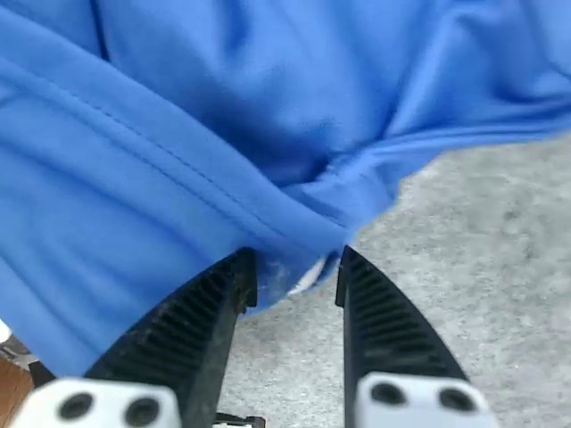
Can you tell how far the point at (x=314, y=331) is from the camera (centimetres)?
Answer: 19.0
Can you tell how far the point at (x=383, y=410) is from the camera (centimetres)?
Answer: 7.2
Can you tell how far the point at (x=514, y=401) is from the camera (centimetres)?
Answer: 22.3
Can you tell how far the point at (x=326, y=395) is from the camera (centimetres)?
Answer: 22.7
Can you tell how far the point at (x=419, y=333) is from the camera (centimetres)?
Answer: 9.2
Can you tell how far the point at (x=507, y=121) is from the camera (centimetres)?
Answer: 11.9
